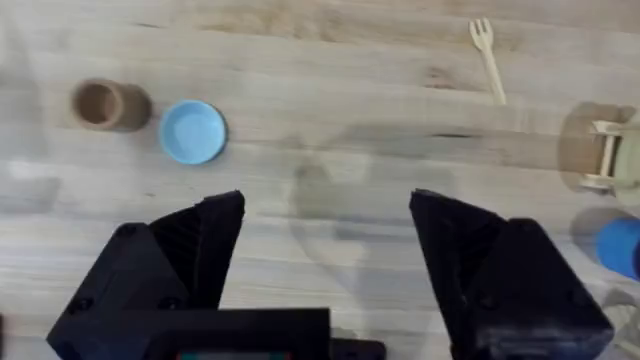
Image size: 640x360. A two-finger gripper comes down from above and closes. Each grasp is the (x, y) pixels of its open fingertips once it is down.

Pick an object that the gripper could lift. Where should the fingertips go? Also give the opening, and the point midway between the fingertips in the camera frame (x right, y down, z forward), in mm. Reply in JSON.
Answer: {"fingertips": [[106, 140], [118, 74]], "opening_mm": 78, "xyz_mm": [-247, -79, 426]}

